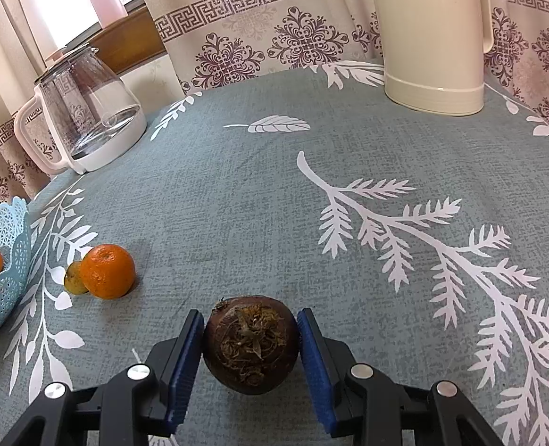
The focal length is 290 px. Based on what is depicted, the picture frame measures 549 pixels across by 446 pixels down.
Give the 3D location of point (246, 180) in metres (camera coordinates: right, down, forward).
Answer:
(-0.022, -0.034, 0.230)

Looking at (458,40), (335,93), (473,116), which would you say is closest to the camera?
(458,40)

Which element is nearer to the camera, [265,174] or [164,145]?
[265,174]

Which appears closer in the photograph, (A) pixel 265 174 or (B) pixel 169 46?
(A) pixel 265 174

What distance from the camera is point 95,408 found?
5.7 centimetres

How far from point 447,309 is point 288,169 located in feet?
0.504

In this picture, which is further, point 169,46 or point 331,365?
point 169,46

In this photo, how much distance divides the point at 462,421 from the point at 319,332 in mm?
60

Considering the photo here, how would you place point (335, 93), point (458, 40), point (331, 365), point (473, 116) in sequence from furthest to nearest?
point (335, 93) → point (473, 116) → point (458, 40) → point (331, 365)

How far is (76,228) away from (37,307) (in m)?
0.100

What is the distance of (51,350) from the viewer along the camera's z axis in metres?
0.155

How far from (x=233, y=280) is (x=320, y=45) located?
17.78 inches

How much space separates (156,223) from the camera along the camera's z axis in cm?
22.4

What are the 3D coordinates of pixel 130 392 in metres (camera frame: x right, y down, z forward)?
(-0.038, 0.045, 0.061)

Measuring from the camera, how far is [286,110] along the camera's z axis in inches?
12.44

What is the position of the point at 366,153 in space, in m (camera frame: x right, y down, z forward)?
(0.073, -0.055, 0.218)

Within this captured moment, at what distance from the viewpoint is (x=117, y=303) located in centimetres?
17.5

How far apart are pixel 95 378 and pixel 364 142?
0.264 meters

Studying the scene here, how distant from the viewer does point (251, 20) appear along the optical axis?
0.426 m

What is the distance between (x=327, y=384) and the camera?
0.234ft

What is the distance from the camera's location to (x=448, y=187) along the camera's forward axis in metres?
0.173

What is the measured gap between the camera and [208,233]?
0.659ft

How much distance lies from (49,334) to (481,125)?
43.1cm
